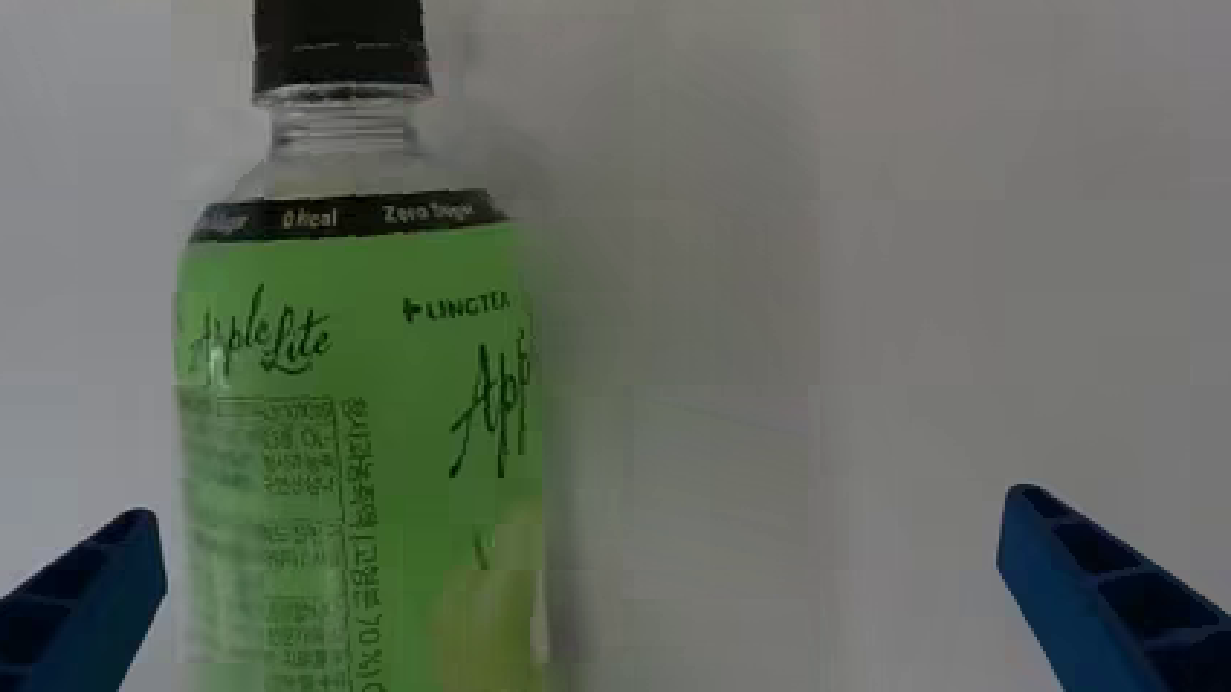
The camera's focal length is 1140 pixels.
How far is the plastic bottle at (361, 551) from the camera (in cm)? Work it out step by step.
Actual size ~ 6.0 cm
Opposite edges: (190, 563), (543, 539)
Size in pixels = sqrt((543 - 190)**2 + (563 - 539)**2) = 354 px
Depth = focal length * actual size / size in pixels = 1140 * 6.0 / 354 = 19.3 cm
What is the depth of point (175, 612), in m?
0.27
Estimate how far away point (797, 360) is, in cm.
21.3
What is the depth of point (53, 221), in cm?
27.2
